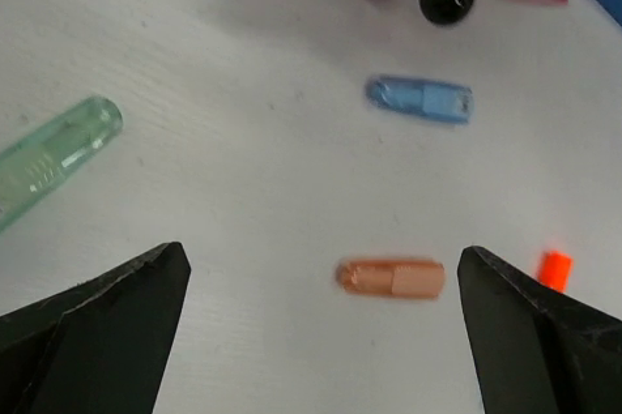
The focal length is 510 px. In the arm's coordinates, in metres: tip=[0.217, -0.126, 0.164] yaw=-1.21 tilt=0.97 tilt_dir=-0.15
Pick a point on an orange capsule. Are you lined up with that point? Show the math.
Orange capsule: pixel (417, 278)
Where the gripper would land if lowered straight down: (166, 211)
Gap right in the image ≈ 0.165 m
Gap up in the image ≈ -0.055 m
Image right, in the arm's axes = (cos(yaw), sin(yaw)) = (cos(-1.21), sin(-1.21)) = (0.353, -0.936)
Image up, in the arm's axes = (-sin(yaw), cos(yaw)) = (0.936, 0.353)
Move = gap right * image right + gap up * image up = 0.165 * (0.353, -0.936) + (-0.055) * (0.936, 0.353) = (0.007, -0.174) m
Target = tip + move = (0.217, -0.126) + (0.007, -0.174) = (0.224, -0.300) m
Distance to move = sqrt(0.007^2 + (-0.174)^2) = 0.174 m
Lined up (within 0.02 m)? 0.174 >= 0.02, so no
